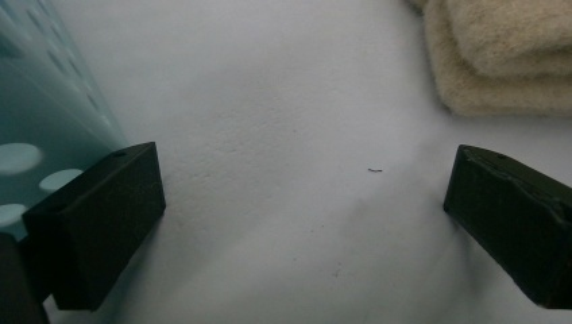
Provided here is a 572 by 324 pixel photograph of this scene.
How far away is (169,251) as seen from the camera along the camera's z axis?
89 mm

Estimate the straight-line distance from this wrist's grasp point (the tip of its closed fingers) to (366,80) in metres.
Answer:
0.041

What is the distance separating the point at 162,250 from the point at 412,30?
0.436 feet

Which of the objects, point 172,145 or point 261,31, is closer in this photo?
point 172,145

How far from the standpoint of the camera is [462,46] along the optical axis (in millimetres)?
92

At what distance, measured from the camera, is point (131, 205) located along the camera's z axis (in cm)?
7.1

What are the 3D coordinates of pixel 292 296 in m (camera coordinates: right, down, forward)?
(0.002, 0.039, 0.084)

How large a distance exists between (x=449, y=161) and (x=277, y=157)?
61 millimetres

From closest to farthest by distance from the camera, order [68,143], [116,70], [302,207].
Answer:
[68,143] → [302,207] → [116,70]

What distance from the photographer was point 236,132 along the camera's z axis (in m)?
0.106

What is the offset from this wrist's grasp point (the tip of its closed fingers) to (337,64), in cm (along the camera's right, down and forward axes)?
(1.1, -4.2, 0.8)

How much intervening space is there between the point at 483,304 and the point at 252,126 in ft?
0.300

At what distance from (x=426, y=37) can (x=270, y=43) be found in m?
0.063

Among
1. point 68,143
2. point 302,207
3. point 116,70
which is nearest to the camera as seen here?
point 68,143

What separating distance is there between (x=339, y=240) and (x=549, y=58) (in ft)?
0.261

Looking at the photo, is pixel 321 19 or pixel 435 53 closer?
pixel 435 53

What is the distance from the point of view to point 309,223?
9.3cm

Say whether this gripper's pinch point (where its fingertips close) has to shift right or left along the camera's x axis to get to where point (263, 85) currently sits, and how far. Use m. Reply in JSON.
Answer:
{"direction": "left", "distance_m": 0.019}

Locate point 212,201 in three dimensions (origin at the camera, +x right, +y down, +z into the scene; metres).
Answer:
(-0.024, 0.013, 0.095)

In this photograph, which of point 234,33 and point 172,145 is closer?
point 172,145

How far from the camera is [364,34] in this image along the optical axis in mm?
127

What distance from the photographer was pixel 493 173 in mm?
68

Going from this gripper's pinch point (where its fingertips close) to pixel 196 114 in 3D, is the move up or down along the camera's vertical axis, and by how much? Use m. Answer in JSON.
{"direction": "up", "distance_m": 0.020}

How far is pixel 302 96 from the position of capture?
113 mm

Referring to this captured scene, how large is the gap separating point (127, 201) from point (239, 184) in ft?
0.118

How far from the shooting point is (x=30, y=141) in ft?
0.201

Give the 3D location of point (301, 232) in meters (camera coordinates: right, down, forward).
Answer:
(0.005, 0.022, 0.092)
